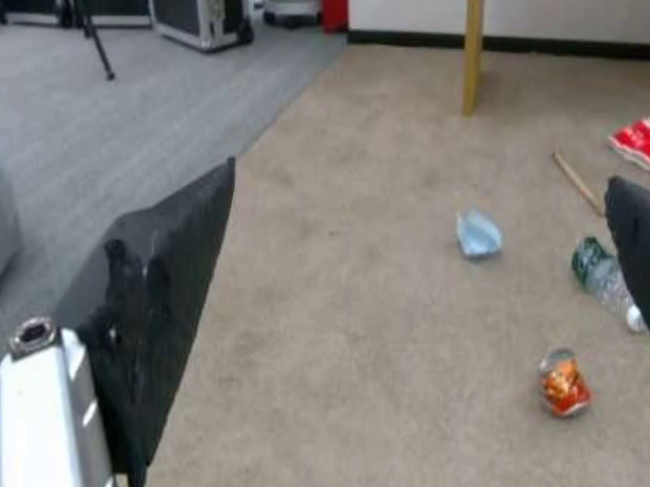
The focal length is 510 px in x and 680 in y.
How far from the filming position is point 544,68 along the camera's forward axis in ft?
5.85

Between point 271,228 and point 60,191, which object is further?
point 60,191

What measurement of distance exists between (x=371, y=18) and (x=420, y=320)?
1487 millimetres

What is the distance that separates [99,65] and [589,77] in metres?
1.91

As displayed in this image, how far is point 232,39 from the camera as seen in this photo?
7.233 feet

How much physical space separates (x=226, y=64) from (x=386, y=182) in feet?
3.53

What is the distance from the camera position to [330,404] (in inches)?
30.06

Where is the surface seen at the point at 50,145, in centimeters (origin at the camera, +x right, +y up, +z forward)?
(-79.8, 21.7, 156.1)

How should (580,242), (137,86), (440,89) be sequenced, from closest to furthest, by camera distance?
(580,242) → (440,89) → (137,86)

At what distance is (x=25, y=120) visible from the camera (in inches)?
67.70

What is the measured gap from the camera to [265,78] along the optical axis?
1.90 m

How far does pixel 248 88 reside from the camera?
1830 millimetres

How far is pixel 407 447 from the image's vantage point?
696mm

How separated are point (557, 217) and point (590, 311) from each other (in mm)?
260

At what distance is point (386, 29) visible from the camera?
83.13 inches

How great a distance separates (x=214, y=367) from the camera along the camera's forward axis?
828 mm

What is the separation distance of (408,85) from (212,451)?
4.192 feet

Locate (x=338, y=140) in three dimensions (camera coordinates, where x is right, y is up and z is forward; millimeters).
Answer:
(39, 218, 1434)

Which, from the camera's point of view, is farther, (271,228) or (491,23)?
(491,23)

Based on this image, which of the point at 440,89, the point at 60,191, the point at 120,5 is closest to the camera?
the point at 60,191

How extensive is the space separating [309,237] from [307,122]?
539 mm

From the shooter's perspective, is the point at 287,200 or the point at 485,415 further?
the point at 287,200

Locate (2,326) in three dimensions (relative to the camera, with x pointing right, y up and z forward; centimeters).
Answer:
(-55.9, -10.7, 95.2)
